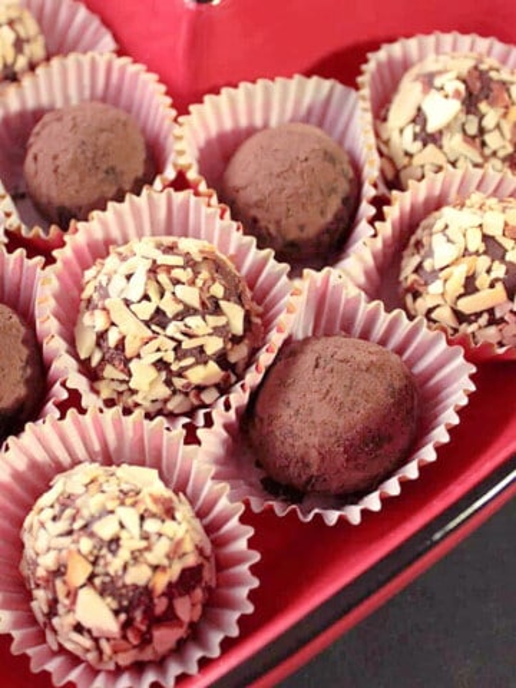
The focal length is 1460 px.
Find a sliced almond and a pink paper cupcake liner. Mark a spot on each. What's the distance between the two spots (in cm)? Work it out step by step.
Sliced almond: pixel (95, 614), depth ≈ 21.1 cm
Pink paper cupcake liner: pixel (384, 331), depth ≈ 25.5 cm
Offset in the image plane ≈ 6.1 cm
Depth offset = 25.5 − 21.1 = 4.4 cm
Distance = √(offset in the image plane² + depth offset²) = √(6.1² + 4.4²) = 7.5 cm
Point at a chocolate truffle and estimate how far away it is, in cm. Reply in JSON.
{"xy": [115, 565], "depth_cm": 21.2}
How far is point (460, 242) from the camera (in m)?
0.25
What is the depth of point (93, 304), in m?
0.24
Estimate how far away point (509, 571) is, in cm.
26.5
